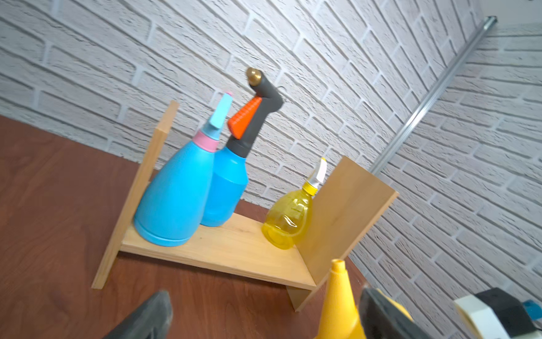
**Question:** Is the camera more than 11 inches away from the spot at x=76, y=9?
Options: No | Yes
**Answer:** Yes

**Question:** Determine whether the spot at x=428, y=105 is located at a distance greater than 16 inches from the camera.
Options: No | Yes
**Answer:** Yes

**Question:** What's the depth of the spot at x=283, y=249 in this frame?
Options: 1.6 inches | 3.6 inches | 17.2 inches | 7.9 inches
**Answer:** 17.2 inches

**Question:** How far does the spot at x=131, y=98 lie from the point of view of this shot?
Options: 10.7 inches | 19.9 inches
**Answer:** 19.9 inches

**Question:** camera to the spot at x=166, y=105 distance pls
Options: 3.4 inches | 6.3 inches | 11.5 inches | 21.3 inches
**Answer:** 21.3 inches

**Question:** How far is the spot at x=130, y=247 from me, looking through this camera?
Options: 5.4 inches | 3.0 inches | 9.8 inches
**Answer:** 9.8 inches

**Question:** Measure how far the spot at x=130, y=247 and the spot at x=131, y=98 are from each other.
Options: 27.4 inches | 15.6 inches
**Answer:** 15.6 inches

**Question:** How far does the spot at x=165, y=121 lie from the point of view of this shot?
Options: 2.3 inches | 4.6 inches | 9.1 inches | 17.9 inches
**Answer:** 9.1 inches

